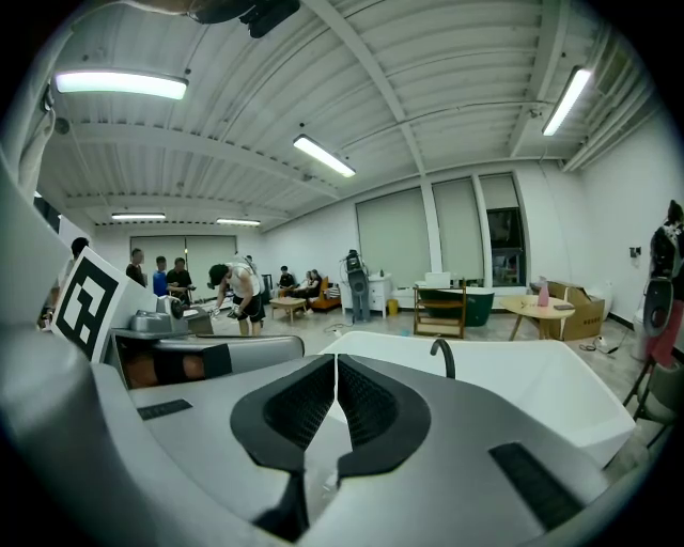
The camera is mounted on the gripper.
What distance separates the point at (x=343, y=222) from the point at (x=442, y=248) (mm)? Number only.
2287
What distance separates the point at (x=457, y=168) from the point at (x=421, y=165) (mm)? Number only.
829
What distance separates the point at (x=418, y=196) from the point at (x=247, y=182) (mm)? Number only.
3375
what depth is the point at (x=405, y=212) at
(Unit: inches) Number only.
123.0
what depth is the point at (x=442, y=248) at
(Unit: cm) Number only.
278.8
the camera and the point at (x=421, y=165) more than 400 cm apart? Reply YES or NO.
NO
